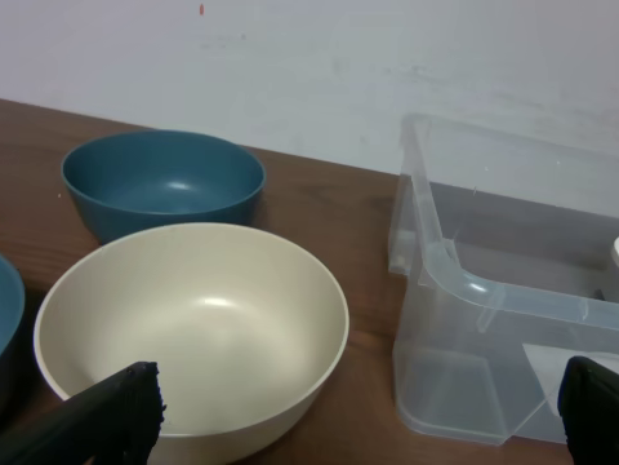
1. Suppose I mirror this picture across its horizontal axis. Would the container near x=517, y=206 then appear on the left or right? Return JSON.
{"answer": "right"}
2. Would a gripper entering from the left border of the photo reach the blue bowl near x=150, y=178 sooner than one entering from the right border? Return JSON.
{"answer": "yes"}
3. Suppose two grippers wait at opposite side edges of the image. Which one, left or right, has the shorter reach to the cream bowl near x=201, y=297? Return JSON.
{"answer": "left"}
